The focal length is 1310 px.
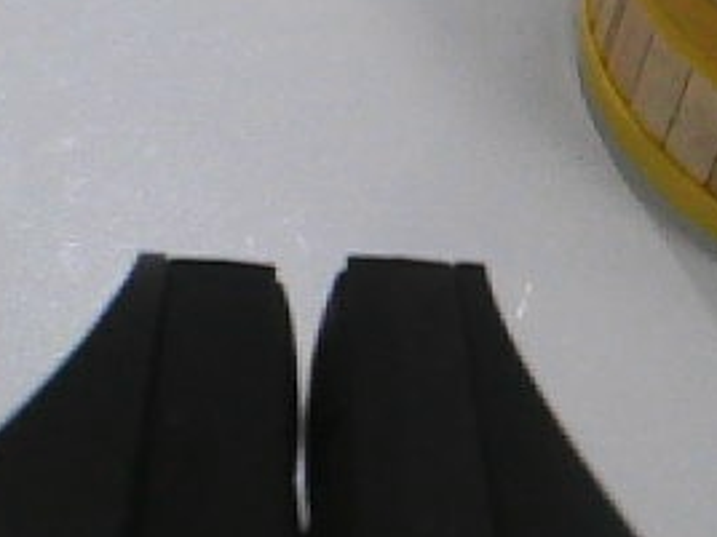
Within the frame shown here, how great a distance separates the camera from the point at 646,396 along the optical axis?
14.67 inches

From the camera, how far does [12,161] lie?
39.8cm

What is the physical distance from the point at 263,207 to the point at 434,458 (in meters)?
0.309

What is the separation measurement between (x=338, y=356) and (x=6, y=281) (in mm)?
287

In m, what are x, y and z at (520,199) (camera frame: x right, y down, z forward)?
(0.050, -0.021, 0.408)

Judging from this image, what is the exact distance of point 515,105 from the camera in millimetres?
431

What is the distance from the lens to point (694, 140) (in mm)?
387

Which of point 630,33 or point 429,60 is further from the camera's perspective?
point 429,60

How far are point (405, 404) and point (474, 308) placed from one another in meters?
0.016

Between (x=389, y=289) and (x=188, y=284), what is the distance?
17 millimetres

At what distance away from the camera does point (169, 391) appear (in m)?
0.097

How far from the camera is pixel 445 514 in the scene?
8.7cm

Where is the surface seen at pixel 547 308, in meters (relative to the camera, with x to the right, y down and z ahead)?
(0.054, 0.011, 0.386)

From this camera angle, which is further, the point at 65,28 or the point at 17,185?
the point at 65,28

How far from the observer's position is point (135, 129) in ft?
1.347

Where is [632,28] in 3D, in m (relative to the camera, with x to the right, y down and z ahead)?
(0.083, -0.073, 0.395)

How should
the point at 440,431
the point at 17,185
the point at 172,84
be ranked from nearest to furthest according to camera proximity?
the point at 440,431 → the point at 17,185 → the point at 172,84

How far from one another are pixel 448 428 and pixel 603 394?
0.933 ft

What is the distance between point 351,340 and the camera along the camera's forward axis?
10.6cm

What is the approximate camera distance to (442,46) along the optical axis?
1.455 feet

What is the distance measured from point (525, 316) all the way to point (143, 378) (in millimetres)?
294

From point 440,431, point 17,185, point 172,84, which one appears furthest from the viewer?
point 172,84
